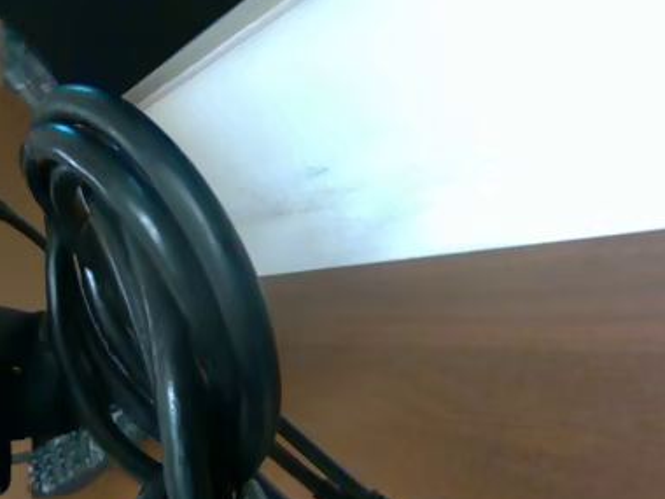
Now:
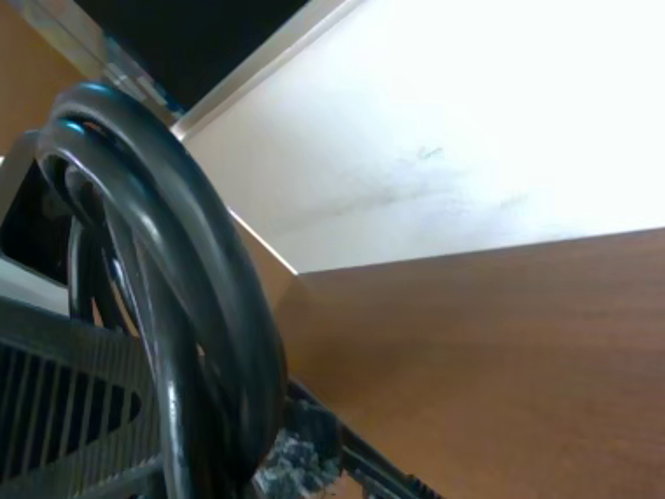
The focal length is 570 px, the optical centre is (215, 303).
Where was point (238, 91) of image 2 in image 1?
[144, 102]
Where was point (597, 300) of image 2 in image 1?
[454, 307]
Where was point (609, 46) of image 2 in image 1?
[464, 87]
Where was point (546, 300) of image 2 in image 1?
[414, 307]
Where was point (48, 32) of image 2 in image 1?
out of view
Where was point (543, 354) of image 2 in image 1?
[410, 353]
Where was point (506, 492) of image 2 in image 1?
[376, 475]
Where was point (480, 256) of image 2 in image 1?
[360, 269]
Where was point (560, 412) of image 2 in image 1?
[423, 402]
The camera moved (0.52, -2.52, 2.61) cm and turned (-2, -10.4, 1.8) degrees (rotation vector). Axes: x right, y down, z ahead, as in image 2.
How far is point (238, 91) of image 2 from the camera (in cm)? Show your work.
Match in image 1: (144, 102)
Lens distortion: small
Corrected for the turn = (144, 102) rotated by (2, 10.4, -1.8) degrees = (241, 82)
Parallax in y = 82 − 91 = -9 px, too small to triangulate
Estimated depth ≈ 80.2 cm
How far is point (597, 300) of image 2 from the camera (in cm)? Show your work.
Match in image 1: (454, 307)
Lens distortion: small
Corrected for the turn = (454, 307) rotated by (2, 10.4, -1.8) degrees = (587, 276)
Parallax in y = 276 − 300 = -24 px
Pixels from centre = 276 − 303 = -27 px
Depth = (focal length × move down − pixels from centre × move ahead) ÷ parallax = (570 × (-2.52) − (-27) × 2.61) ÷ (-24) = (-1436.4 − (-70.47)) ÷ (-24) = -1365.93 ÷ (-24) = 56.9 cm
